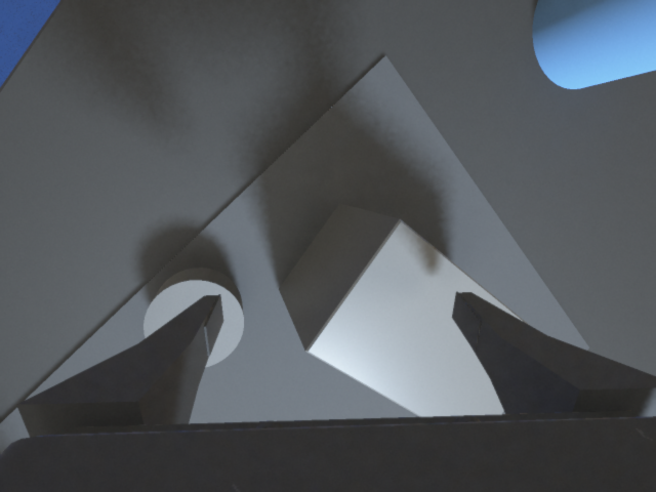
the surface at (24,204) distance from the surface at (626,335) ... 408mm
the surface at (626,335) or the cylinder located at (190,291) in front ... The cylinder located at (190,291)
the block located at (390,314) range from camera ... 133mm
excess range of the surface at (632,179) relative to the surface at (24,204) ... 94mm
